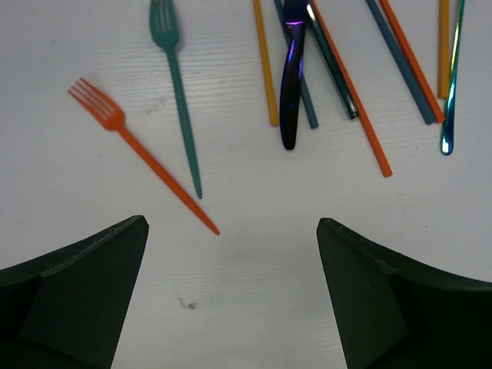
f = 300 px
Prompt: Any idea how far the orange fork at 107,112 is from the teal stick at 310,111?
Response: The distance is about 0.176 metres.

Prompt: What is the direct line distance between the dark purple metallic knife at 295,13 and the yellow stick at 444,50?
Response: It's about 0.133 metres.

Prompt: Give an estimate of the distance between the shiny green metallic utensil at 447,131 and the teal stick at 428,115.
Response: Somewhere around 0.024 metres.

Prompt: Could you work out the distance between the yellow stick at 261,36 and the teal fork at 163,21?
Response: Around 0.083 metres, point to point.

